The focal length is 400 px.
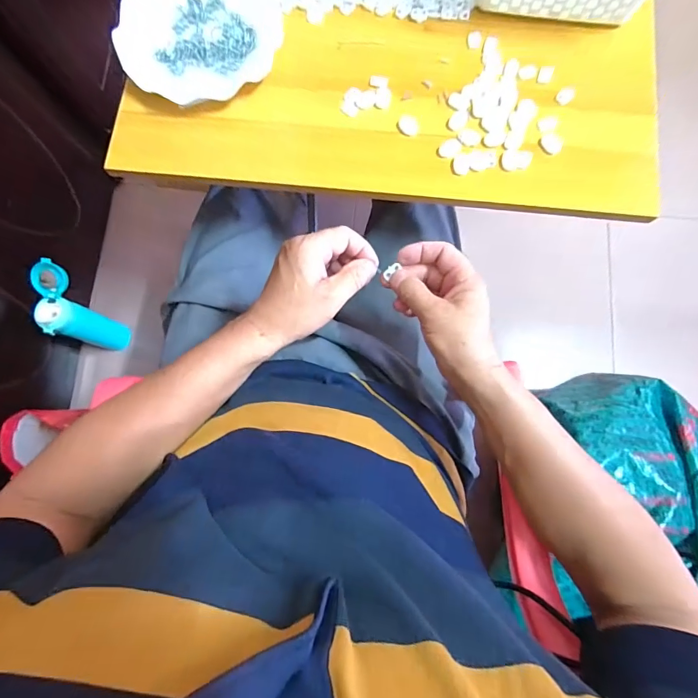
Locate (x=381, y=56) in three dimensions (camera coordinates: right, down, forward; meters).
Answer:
(0.038, -0.335, 0.462)

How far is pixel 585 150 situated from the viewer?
0.43 m

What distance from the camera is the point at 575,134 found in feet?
1.43

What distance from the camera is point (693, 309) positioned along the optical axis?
4.194ft

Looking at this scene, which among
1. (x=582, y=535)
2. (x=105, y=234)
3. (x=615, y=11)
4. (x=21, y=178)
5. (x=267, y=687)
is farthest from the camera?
(x=105, y=234)

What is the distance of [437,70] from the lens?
0.46m

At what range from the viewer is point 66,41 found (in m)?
0.73

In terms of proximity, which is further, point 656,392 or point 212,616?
point 656,392

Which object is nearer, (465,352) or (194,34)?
(465,352)

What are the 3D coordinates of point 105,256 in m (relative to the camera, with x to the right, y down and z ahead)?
(-0.572, -0.217, 0.949)

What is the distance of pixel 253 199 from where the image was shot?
1.883 feet

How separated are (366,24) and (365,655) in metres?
0.59

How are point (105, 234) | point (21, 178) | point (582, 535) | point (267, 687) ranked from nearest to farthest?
point (267, 687) < point (582, 535) < point (21, 178) < point (105, 234)

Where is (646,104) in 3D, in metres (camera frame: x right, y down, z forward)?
(0.322, -0.266, 0.438)

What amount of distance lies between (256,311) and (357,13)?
1.302ft

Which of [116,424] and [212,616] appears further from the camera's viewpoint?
[116,424]

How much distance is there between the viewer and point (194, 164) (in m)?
0.46

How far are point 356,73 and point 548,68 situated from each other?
0.701ft

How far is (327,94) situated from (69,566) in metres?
0.49

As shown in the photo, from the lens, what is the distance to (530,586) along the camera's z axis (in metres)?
0.35

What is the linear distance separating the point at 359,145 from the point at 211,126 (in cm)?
16.8

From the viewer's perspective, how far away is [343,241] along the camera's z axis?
360 mm

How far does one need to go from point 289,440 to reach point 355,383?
135 mm
